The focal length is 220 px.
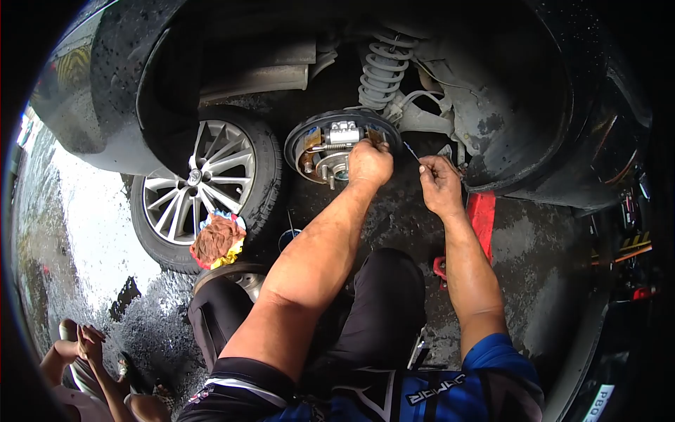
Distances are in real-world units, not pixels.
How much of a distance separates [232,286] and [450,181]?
0.49m

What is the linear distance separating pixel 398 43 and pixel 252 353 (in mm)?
578

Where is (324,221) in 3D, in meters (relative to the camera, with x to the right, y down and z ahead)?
(-0.020, 0.001, 0.311)

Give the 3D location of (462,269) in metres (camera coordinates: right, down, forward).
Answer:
(0.231, 0.092, 0.350)

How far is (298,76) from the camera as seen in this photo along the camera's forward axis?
44.3cm

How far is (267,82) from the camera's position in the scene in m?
0.44

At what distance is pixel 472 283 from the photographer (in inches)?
13.06

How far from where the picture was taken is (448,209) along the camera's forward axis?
353 millimetres

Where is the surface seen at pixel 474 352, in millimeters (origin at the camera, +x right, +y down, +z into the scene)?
(214, 207, 244)

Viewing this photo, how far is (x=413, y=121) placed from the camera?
1.953 ft

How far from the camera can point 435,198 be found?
35.9 centimetres

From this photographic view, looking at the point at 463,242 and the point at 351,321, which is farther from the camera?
the point at 351,321

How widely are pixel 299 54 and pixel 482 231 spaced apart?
2.842 ft

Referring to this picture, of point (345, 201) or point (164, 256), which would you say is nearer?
point (345, 201)

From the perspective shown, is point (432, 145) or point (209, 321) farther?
point (432, 145)

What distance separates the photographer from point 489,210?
0.73 m

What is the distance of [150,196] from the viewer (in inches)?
20.64

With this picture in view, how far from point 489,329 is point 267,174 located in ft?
2.10

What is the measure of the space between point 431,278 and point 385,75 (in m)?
0.77

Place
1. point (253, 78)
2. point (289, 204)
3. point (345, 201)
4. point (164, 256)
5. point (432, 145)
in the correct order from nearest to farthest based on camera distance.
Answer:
point (345, 201)
point (253, 78)
point (164, 256)
point (289, 204)
point (432, 145)

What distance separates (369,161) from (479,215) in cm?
63.6

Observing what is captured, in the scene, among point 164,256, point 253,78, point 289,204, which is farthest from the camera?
point 289,204

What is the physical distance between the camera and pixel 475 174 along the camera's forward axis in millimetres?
598
